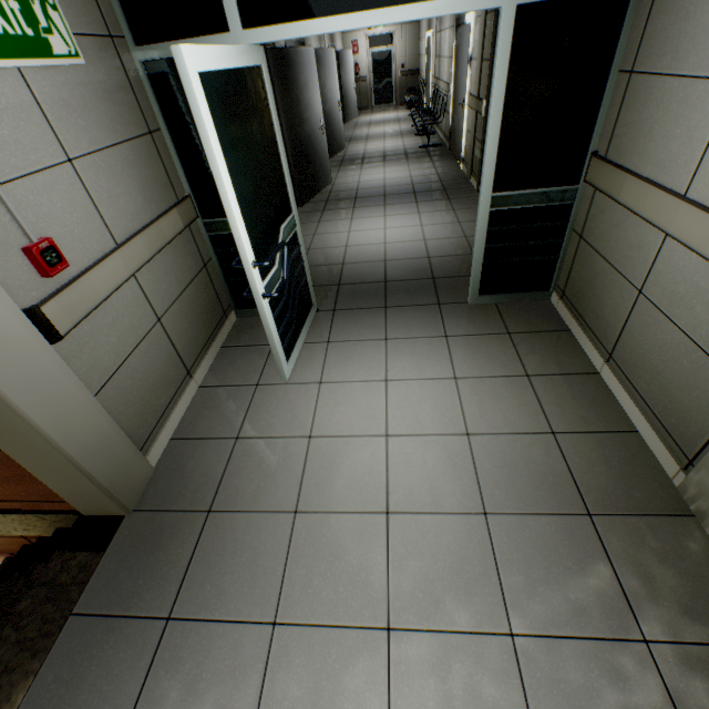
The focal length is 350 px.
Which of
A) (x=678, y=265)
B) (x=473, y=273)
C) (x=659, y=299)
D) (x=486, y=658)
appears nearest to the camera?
(x=486, y=658)

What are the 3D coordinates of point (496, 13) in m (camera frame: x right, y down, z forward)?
(1.73, -4.14, 4.31)

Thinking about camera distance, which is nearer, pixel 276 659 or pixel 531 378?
pixel 276 659

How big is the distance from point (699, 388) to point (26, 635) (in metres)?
3.34

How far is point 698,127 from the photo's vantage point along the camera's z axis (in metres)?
1.62

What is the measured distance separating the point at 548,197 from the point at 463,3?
4.39 feet

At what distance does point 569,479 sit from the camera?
6.28 ft

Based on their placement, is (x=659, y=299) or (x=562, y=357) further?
(x=562, y=357)

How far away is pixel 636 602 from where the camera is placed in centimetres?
148

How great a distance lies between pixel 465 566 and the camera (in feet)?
5.41

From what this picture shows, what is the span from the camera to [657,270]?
75.3 inches

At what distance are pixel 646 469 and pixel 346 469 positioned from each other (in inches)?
64.4

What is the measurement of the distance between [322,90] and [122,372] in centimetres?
833

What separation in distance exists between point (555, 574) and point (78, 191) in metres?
2.96

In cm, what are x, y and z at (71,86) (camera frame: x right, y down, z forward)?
(-145, -137, 181)

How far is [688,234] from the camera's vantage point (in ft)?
5.41

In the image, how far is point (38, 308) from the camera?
60.6 inches

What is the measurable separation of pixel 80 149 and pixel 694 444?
3.43 metres

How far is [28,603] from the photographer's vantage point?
68.2 inches

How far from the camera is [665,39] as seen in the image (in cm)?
179

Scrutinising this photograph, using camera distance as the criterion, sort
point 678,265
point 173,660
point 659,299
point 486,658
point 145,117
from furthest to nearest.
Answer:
point 145,117, point 659,299, point 678,265, point 173,660, point 486,658

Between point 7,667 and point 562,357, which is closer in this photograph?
point 7,667

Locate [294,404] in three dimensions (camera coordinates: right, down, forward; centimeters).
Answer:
(-44, 36, 255)
